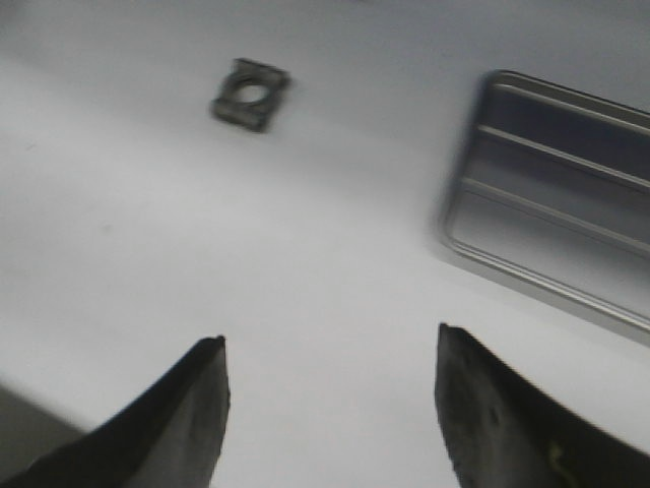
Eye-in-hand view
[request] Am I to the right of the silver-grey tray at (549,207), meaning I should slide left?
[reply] No.
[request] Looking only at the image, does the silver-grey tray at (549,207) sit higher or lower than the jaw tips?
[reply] Higher.
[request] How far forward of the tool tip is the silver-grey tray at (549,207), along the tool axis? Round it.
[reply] 21 cm.
